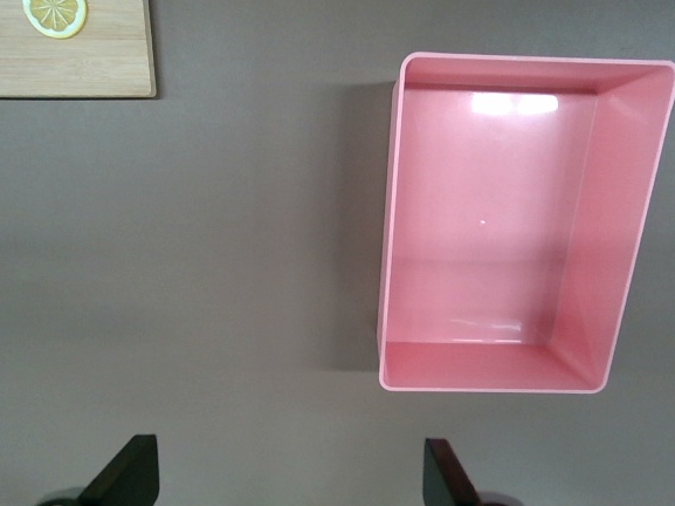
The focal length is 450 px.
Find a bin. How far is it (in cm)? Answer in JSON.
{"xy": [510, 223], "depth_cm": 52.3}
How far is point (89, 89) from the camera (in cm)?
46.4
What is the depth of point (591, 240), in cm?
49.6
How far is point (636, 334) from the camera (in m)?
0.565
